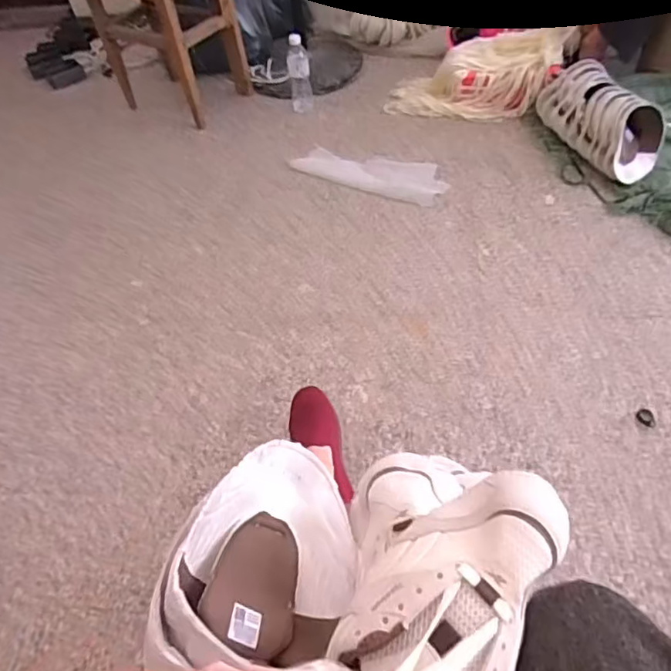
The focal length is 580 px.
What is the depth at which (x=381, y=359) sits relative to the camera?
43.64 inches

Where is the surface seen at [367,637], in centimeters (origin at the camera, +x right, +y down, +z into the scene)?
(2.0, 18.8, 36.2)

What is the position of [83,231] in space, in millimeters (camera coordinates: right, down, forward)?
(-595, -245, 1376)

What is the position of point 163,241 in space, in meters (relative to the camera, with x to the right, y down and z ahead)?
(-0.404, -0.221, 1.372)

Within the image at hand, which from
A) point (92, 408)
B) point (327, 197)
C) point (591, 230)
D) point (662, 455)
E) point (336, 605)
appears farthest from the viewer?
point (327, 197)

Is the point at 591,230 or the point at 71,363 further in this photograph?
the point at 591,230

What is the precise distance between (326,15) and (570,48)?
2.757ft

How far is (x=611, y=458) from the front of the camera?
94.2 cm

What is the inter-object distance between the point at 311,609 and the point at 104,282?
1.00 metres

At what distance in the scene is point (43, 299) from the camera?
123.8cm

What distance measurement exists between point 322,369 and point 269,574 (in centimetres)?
64.7

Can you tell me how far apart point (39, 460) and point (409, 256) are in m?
0.83

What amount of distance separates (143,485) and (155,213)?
2.409 feet

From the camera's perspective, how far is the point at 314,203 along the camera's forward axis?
1.43 m

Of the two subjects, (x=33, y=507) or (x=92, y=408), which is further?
(x=92, y=408)

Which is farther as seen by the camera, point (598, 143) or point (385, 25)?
point (385, 25)

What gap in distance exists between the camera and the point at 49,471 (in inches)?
39.40

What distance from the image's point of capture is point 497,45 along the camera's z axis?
1.58 meters

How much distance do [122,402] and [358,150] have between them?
3.045 feet

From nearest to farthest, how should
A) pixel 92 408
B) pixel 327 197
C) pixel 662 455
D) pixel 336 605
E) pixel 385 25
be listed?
pixel 336 605
pixel 662 455
pixel 92 408
pixel 327 197
pixel 385 25

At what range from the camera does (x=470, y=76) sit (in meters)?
1.60

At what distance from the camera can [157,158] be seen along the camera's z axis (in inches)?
63.46

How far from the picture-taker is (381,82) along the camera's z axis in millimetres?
1801
